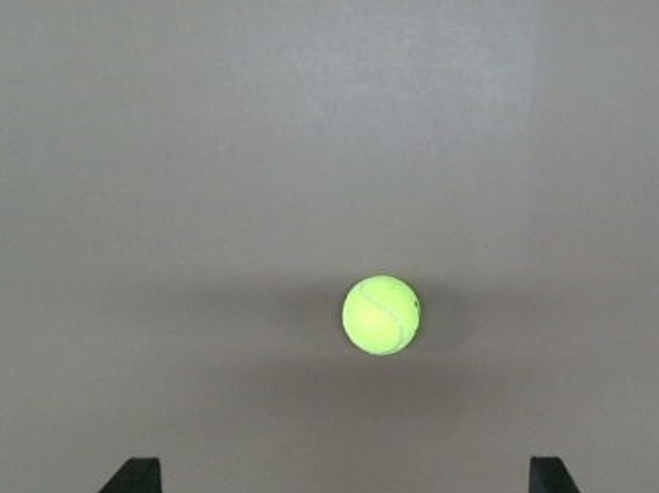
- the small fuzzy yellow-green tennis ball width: 6.1 cm.
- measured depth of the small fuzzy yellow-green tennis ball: 47.5 cm.
